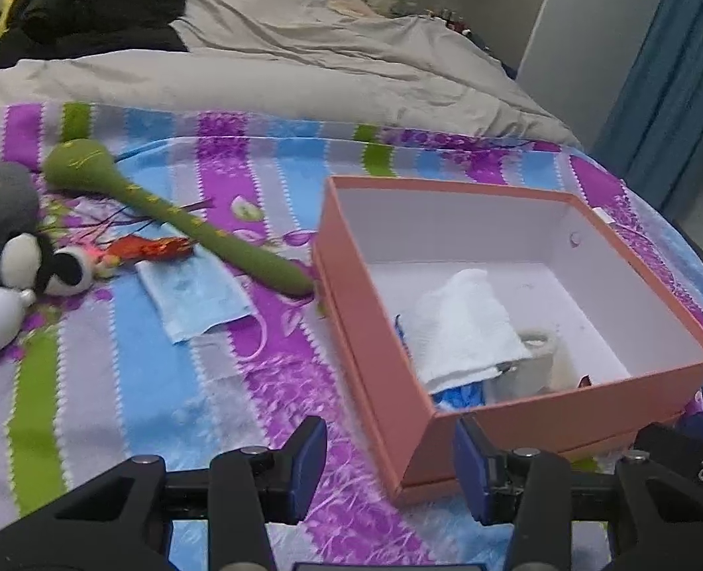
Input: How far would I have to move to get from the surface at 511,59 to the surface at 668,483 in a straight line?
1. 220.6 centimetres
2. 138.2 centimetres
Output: 1
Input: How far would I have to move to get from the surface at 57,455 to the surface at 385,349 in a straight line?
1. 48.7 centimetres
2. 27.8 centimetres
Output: 2
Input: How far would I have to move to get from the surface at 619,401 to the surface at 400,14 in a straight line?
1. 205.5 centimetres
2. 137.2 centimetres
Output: 1
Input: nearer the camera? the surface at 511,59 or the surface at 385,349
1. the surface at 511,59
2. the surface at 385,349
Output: 2
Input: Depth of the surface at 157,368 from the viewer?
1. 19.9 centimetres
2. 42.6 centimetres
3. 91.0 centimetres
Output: 2
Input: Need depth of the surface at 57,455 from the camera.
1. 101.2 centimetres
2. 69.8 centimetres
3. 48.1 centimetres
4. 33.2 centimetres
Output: 4
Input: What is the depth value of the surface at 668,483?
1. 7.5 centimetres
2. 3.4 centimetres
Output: 1
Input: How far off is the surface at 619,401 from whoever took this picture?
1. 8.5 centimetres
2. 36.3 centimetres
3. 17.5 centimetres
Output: 2
